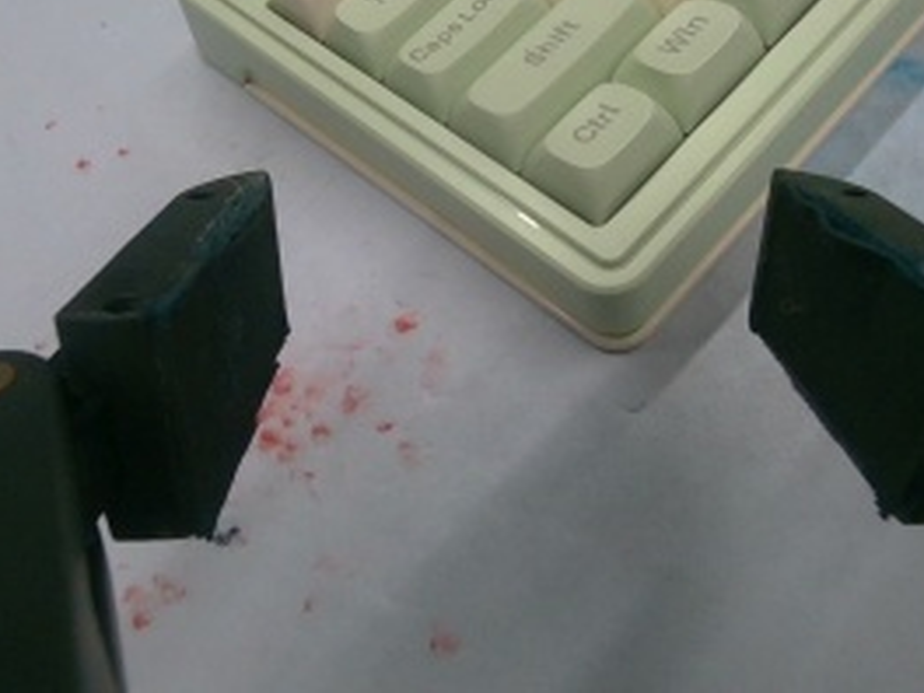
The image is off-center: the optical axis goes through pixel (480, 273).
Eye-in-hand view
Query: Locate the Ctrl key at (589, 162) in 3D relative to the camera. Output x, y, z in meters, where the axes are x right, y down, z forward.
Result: (0.018, -0.018, 0.122)
